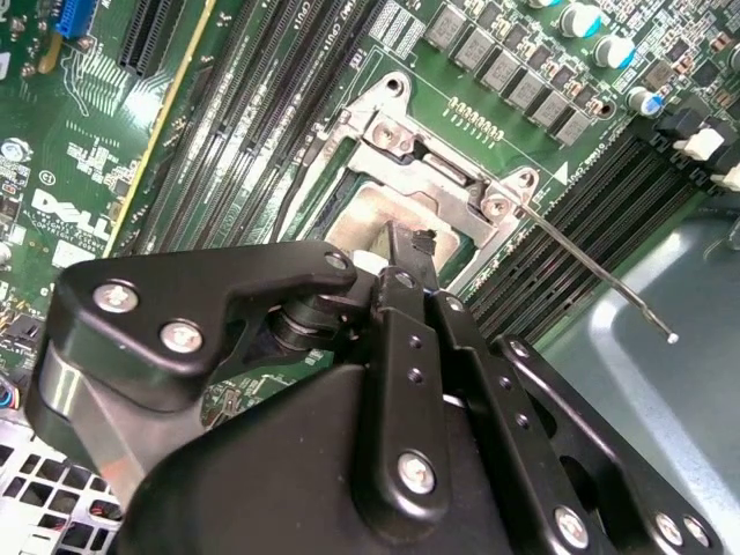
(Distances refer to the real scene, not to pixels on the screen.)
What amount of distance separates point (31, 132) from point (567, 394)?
176mm

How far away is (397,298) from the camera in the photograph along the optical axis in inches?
4.41

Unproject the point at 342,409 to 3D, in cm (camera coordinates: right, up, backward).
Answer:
(-0.4, -2.3, -7.7)

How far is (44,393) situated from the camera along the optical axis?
0.233ft

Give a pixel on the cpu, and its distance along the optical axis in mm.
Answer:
(368, 219), 159 mm

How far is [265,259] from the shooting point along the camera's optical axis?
0.099m

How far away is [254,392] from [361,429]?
0.151 m

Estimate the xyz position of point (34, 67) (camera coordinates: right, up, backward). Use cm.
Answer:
(-8.9, 5.5, -12.0)

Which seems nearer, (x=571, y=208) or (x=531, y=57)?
(x=531, y=57)

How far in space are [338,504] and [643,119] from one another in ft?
0.494

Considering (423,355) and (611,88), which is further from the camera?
(611,88)

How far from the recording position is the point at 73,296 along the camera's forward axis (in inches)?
2.56

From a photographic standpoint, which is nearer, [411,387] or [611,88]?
[411,387]

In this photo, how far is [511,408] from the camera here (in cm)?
8.7

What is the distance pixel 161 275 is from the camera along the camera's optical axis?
0.257 feet

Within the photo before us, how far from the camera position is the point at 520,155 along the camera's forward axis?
15.5cm

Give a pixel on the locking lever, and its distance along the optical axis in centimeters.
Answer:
[597, 266], 17.4 centimeters

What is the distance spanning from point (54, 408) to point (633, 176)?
172 millimetres

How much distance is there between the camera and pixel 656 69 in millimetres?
139
